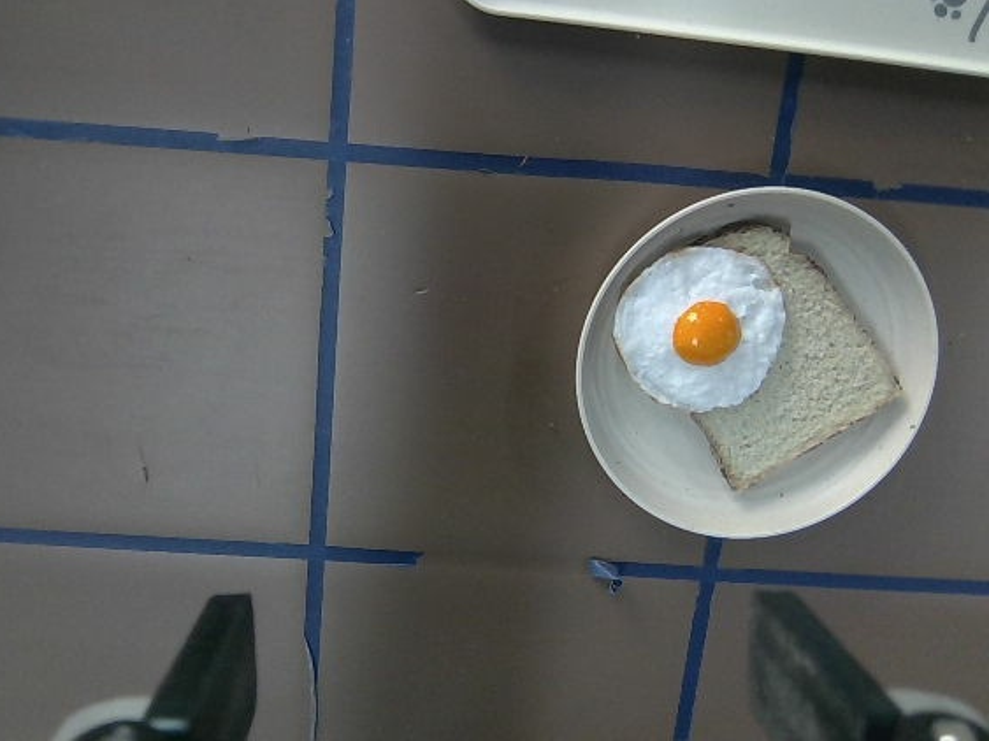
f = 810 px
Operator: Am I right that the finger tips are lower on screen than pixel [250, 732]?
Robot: No.
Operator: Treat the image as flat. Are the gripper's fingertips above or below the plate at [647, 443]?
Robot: In the image, the gripper's fingertips are below the plate at [647, 443].
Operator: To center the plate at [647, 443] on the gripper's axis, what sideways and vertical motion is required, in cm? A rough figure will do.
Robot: Go 11 centimetres right and 5 centimetres down.
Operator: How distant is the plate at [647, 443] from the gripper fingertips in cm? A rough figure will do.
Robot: I'd put it at 33 centimetres.
